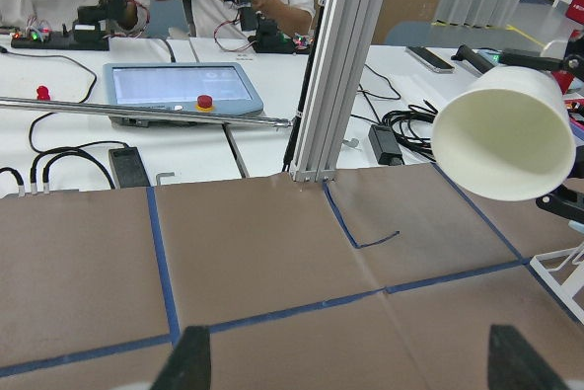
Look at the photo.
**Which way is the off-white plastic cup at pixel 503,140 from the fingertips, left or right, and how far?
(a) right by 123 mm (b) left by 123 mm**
a

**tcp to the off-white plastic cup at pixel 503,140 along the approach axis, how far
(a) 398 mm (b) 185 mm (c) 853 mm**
b

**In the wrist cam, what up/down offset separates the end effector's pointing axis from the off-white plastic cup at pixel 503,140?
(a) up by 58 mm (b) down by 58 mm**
a

